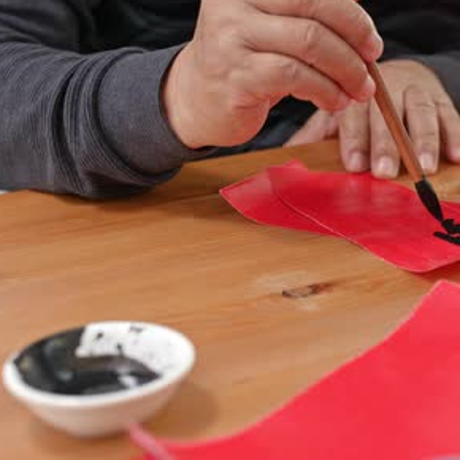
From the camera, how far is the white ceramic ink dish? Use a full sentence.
The white ceramic ink dish appears at a camera distance of 704 mm.

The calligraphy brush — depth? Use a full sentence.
The photo places the calligraphy brush at a depth of 978 mm.

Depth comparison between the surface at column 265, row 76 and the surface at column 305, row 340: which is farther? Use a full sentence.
Measured from the camera, the farther of the surface at column 265, row 76 and the surface at column 305, row 340 is the surface at column 265, row 76.

